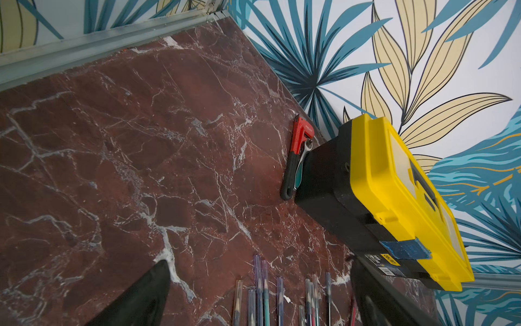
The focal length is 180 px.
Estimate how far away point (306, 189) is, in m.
0.365
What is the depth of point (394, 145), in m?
0.311
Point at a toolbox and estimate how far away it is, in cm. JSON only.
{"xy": [366, 190], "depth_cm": 25.6}
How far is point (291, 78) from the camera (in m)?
0.520
